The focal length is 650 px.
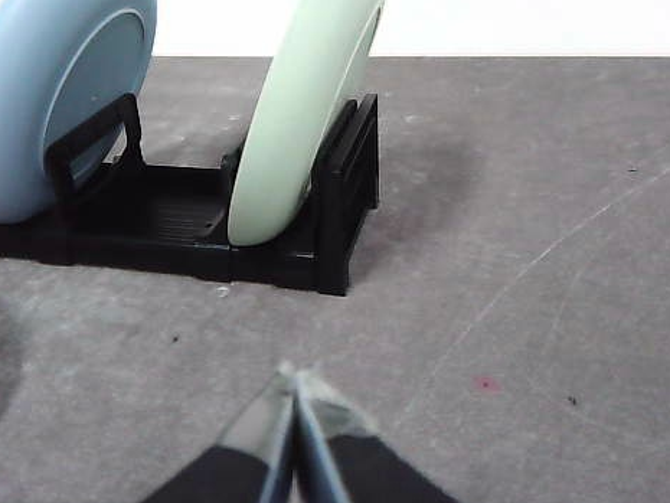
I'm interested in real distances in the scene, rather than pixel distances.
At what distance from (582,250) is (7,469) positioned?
32.6 cm

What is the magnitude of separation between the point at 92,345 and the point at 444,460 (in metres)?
0.190

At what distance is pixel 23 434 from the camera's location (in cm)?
28.6

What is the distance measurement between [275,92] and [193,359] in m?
0.139

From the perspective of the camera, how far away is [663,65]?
67.0 cm

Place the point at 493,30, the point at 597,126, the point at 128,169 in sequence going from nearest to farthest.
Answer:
1. the point at 128,169
2. the point at 597,126
3. the point at 493,30

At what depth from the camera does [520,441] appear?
0.904ft

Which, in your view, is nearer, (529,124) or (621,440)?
(621,440)

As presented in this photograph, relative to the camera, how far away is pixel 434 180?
483mm

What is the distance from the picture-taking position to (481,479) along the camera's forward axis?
0.260 meters

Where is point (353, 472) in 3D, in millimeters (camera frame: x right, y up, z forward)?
(3, -30, 89)

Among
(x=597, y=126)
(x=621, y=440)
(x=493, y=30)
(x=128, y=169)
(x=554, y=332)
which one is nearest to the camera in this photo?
(x=621, y=440)

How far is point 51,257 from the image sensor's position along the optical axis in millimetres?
404

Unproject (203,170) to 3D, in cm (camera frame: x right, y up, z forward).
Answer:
(-9.6, 5.9, 47.2)

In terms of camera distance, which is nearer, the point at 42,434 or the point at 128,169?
the point at 42,434

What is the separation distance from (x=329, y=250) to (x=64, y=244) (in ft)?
0.560

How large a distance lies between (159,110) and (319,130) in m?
0.378

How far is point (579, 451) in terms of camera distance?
0.270 meters

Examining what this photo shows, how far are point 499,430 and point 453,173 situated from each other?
250 millimetres

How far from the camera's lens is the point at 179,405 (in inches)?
11.75

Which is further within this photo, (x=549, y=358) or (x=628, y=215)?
(x=628, y=215)

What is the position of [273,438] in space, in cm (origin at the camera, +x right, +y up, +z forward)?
(-0.9, -2.8, 9.7)

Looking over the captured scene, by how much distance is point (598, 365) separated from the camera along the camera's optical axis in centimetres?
31.2
